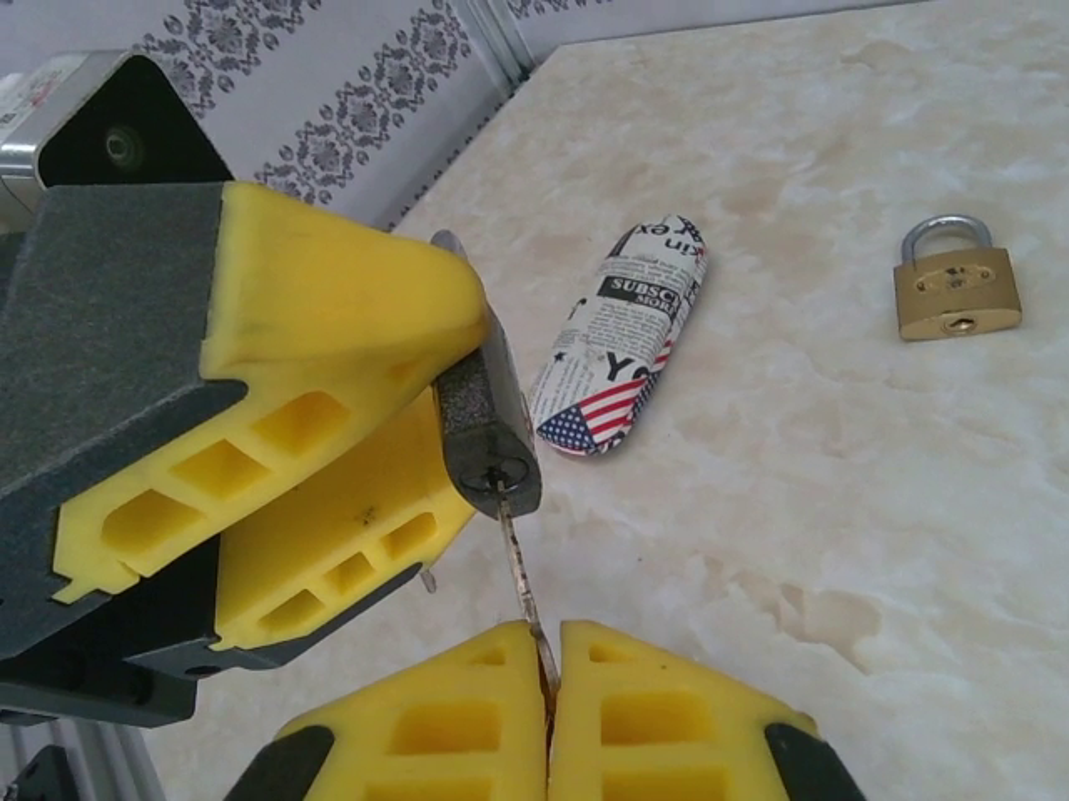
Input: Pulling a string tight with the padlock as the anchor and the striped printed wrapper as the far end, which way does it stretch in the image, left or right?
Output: left
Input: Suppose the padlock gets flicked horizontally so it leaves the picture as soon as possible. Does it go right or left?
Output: right
